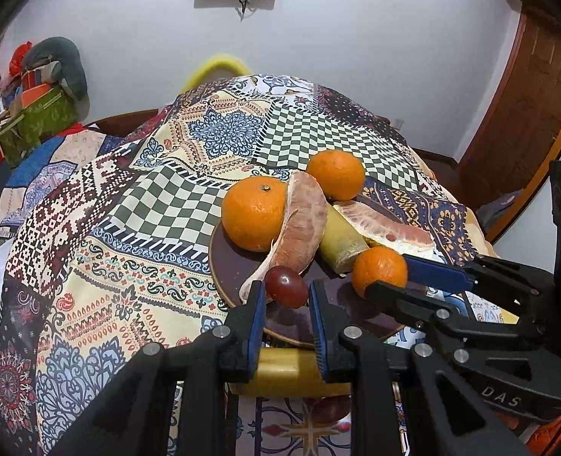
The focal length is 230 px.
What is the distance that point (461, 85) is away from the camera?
3.747 feet

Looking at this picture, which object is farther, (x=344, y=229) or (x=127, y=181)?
(x=127, y=181)

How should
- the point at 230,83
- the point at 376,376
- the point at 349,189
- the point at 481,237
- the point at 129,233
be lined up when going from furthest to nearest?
the point at 230,83
the point at 481,237
the point at 349,189
the point at 129,233
the point at 376,376

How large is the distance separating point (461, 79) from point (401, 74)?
2.013 ft

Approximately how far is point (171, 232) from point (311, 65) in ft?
4.334

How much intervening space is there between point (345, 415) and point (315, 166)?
213mm

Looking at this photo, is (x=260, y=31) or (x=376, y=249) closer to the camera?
(x=376, y=249)

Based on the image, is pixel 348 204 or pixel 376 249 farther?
pixel 348 204

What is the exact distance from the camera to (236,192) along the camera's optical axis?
0.177 metres

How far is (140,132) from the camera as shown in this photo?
1.315ft

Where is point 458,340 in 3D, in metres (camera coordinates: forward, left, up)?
(0.069, -0.075, -0.048)

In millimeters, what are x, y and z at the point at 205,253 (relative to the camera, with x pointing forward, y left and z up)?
(188, 63, -21)

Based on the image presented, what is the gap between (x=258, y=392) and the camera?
0.107m

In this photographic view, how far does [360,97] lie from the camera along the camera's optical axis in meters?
1.280

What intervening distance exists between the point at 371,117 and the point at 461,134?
1893 millimetres

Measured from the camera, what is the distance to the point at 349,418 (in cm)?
11.2

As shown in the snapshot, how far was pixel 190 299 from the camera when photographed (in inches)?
6.21

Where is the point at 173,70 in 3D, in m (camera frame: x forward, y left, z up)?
(0.974, 0.601, 0.864)

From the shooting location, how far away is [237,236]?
17.8 centimetres

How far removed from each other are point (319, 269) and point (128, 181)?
0.236 meters

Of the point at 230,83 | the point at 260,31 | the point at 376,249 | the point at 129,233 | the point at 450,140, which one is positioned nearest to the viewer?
the point at 376,249

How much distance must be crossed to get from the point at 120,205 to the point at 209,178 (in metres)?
0.113

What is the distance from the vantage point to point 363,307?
0.164 metres
